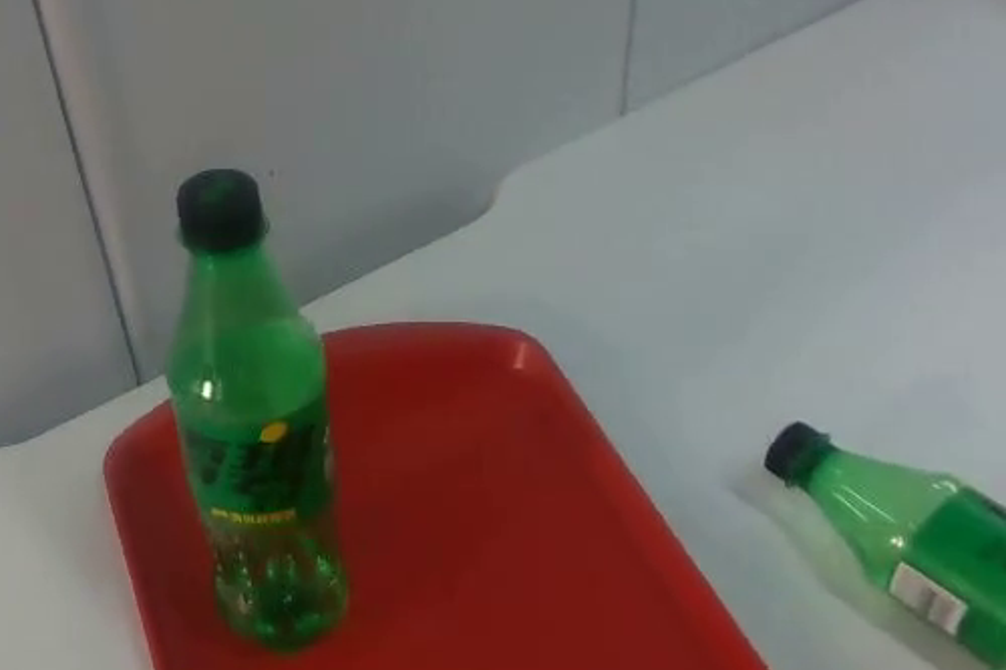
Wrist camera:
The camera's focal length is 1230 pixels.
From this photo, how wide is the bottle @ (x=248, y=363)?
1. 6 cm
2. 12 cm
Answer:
1
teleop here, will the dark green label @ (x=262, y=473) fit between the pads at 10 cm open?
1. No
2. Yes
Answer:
2
